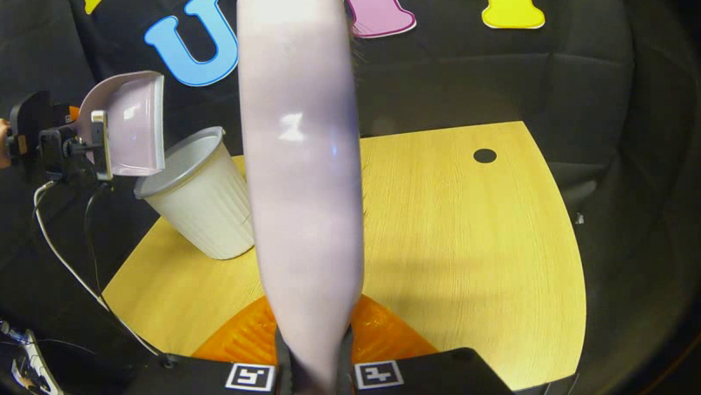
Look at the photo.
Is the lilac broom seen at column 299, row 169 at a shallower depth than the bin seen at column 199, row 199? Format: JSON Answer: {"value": true}
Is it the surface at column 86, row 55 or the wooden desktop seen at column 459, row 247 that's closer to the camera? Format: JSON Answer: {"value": "wooden desktop seen at column 459, row 247"}
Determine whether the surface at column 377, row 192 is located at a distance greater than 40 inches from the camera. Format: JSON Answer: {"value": false}
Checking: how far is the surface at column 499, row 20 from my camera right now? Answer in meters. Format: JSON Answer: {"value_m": 0.435}
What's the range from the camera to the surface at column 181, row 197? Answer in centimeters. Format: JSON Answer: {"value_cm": 42.5}
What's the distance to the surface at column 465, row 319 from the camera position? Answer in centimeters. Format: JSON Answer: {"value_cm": 33.7}
